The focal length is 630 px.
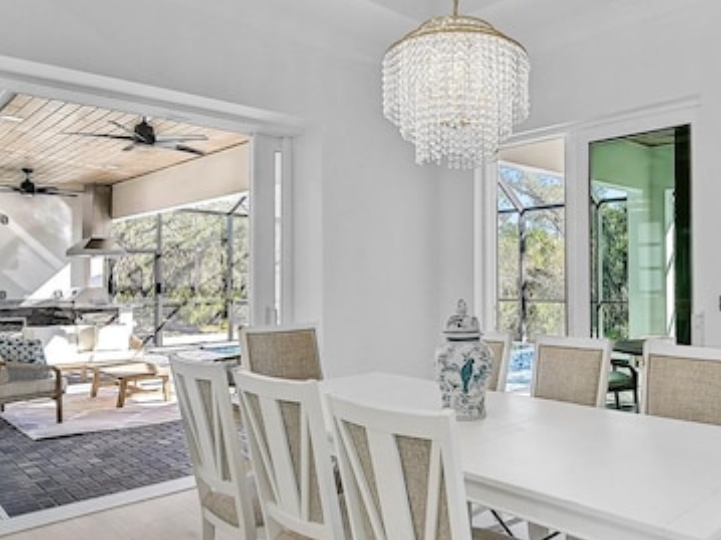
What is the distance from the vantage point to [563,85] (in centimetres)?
396

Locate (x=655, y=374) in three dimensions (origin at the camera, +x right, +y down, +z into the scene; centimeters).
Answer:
(117, 41, 235)

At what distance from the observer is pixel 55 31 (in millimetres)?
3338

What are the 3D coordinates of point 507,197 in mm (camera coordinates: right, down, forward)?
(1108, -545, 4637)

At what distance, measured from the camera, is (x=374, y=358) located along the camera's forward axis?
4.56m

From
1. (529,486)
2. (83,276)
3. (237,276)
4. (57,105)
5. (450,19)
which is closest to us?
(529,486)

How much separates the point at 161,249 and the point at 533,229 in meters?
6.31

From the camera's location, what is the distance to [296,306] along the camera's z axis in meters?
4.50

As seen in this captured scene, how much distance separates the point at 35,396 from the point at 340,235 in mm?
3241

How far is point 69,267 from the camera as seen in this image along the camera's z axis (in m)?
10.2

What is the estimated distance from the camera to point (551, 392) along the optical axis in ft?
8.97

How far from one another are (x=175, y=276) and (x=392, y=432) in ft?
26.9

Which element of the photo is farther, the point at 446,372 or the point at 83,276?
the point at 83,276

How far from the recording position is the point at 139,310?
9450 mm

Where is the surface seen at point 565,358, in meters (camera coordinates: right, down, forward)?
(0.92, 0.40, 2.73)

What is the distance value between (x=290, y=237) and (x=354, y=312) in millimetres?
684

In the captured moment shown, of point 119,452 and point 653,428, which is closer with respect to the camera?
point 653,428

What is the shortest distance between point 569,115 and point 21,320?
821 cm

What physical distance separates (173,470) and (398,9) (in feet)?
10.6

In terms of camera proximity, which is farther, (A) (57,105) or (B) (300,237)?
(A) (57,105)

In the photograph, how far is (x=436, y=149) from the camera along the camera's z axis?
2741mm

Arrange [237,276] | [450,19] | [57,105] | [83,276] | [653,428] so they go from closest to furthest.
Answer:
[653,428]
[450,19]
[57,105]
[237,276]
[83,276]

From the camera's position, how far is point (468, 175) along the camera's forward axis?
472 centimetres
